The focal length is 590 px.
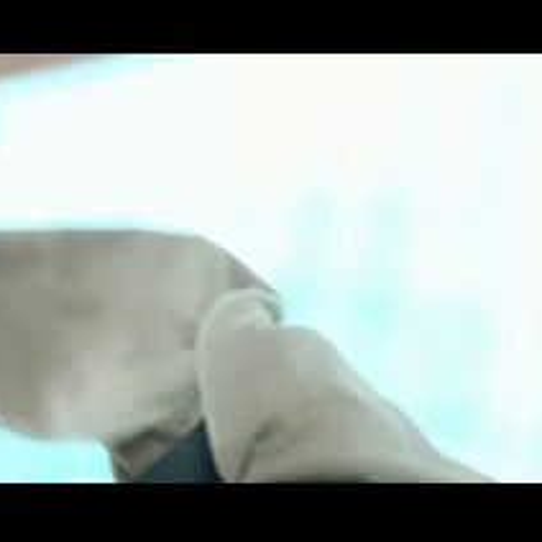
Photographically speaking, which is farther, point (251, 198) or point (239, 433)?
point (251, 198)

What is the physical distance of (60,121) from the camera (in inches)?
20.85

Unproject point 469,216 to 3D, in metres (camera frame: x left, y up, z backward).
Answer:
(-0.156, 0.043, -0.476)

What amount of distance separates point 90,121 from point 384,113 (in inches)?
10.39

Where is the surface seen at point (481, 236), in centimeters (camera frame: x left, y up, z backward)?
(-16.4, 2.7, -46.9)

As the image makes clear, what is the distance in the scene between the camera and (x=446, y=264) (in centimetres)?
47.7

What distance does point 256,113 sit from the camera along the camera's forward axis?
1.878 feet

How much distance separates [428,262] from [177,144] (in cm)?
24.9

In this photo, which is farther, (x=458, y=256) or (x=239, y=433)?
(x=458, y=256)

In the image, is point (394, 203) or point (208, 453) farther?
point (394, 203)

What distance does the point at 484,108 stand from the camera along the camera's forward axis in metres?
0.482

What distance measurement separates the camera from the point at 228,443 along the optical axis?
15.2cm

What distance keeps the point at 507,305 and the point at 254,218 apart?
23.9cm

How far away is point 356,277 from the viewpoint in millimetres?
509

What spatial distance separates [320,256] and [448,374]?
149 millimetres

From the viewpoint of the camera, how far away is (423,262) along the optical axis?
486mm

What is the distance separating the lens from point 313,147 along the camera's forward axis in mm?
557

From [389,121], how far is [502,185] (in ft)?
0.371

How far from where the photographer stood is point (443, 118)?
498 millimetres

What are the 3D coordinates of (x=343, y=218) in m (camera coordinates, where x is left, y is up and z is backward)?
(-0.064, 0.046, -0.525)

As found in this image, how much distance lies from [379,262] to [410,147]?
10.0 cm
